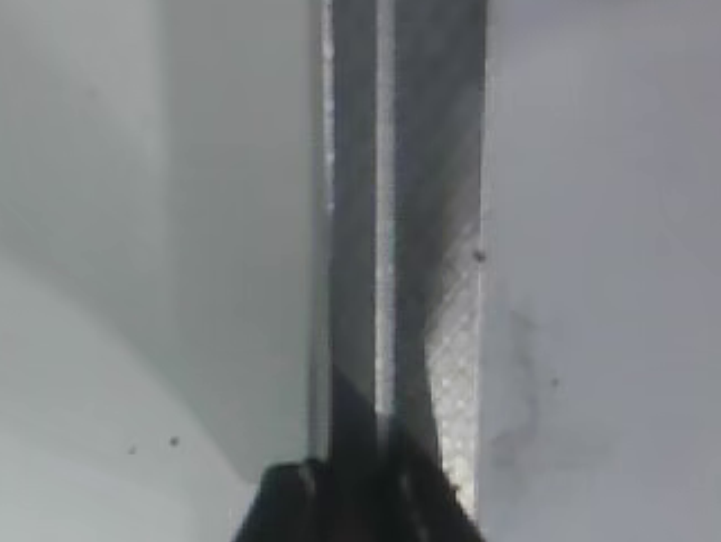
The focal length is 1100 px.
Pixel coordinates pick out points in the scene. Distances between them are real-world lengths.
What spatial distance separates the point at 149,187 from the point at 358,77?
0.025 meters

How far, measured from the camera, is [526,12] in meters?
0.109

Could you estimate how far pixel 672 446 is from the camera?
128mm

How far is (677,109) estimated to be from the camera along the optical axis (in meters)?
0.114

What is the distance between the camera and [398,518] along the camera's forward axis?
103 mm

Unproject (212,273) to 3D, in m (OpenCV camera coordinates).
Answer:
(-0.016, 0.000, 0.119)

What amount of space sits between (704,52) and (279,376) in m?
0.056

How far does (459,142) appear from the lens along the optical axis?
4.46 inches

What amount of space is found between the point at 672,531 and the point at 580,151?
4.9 cm

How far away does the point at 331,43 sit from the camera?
110 mm

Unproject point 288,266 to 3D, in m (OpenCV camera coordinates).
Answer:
(-0.008, 0.000, 0.119)

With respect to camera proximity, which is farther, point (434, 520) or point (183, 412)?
point (183, 412)

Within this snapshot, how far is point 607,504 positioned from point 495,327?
27 mm

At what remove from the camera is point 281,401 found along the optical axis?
0.125 metres

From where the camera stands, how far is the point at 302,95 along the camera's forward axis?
0.112 metres

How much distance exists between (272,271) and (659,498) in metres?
0.053

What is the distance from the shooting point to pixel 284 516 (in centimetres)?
10.2

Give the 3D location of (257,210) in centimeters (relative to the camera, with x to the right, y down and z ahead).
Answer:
(-1.1, -0.6, 11.6)
